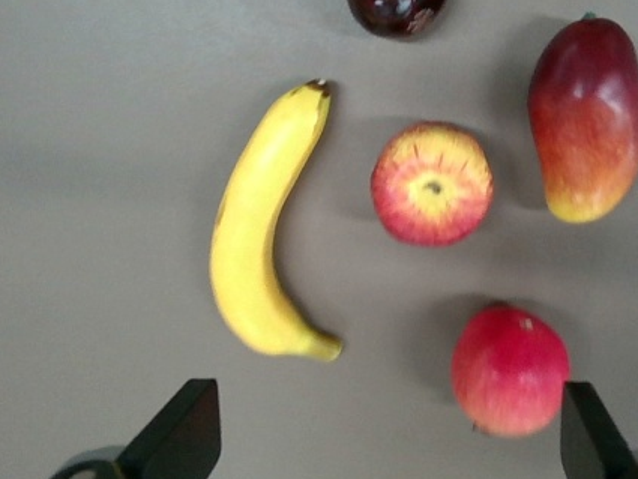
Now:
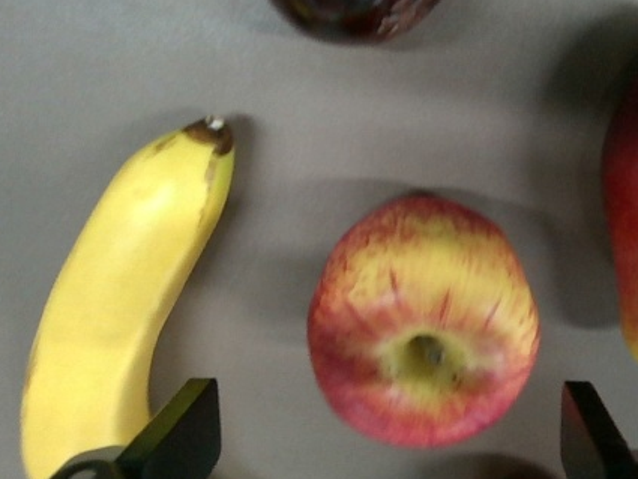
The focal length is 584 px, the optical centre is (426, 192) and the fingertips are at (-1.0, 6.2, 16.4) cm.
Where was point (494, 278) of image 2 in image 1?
[466, 149]
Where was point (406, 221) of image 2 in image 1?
[421, 126]
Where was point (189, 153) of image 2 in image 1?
[309, 96]
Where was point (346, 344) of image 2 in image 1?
[391, 183]
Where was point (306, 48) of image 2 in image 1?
[368, 43]
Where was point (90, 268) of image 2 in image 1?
[255, 157]
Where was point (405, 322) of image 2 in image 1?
[421, 169]
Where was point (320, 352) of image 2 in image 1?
[378, 189]
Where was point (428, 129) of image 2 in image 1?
[435, 87]
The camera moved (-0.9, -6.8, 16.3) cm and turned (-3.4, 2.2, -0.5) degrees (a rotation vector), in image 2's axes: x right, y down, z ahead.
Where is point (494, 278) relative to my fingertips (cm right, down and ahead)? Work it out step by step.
In image 1: (466, 149)
Lens distortion: small
With the camera's turn undone = (466, 149) rotated by (3.4, -2.2, 0.5) degrees = (444, 114)
Shift in y = 114 − 278 = -164 px
Pixels from centre = 114 − 192 = -78 px
Depth = (focal length × move down − pixels from centre × move ahead) / shift = (584 × (-6.8) − (-78) × 16.3) / (-164) = (-3971.2 − (-1271.4)) / (-164) = -2699.8 / (-164) = 16.5 cm
Right of the camera = (x − centre x) × depth / focal length = (494 − 426) × 16.5 / 584 = 1.9 cm
Down from the camera = (y − centre y) × depth / focal length = (278 − 192) × 16.5 / 584 = 2.4 cm
Offset = (right, down, depth) − fingertips = (1.9, 2.4, 16.5) − (-1.0, 6.2, 16.4) = (2.9, -3.8, 0.1) cm
Is that point where the fingertips would close? no
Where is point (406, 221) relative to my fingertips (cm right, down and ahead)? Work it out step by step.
In image 1: (421, 126)
Lens distortion: small
With the camera's turn undone = (421, 126) rotated by (3.4, -2.2, 0.5) degrees = (399, 90)
Shift in y = 90 − 221 = -131 px
Pixels from centre = 90 − 192 = -102 px
Depth = (focal length × move down − pixels from centre × move ahead) / shift = (584 × (-6.8) − (-102) × 16.3) / (-131) = (-3971.2 − (-1662.6)) / (-131) = -2308.6 / (-131) = 17.6 cm
Right of the camera = (x − centre x) × depth / focal length = (406 − 426) × 17.6 / 584 = -0.6 cm
Down from the camera = (y − centre y) × depth / focal length = (221 − 192) × 17.6 / 584 = 0.9 cm
Offset = (right, down, depth) − fingertips = (-0.6, 0.9, 17.6) − (-1.0, 6.2, 16.4) = (0.4, -5.3, 1.2) cm
Is that point where the fingertips would close? no
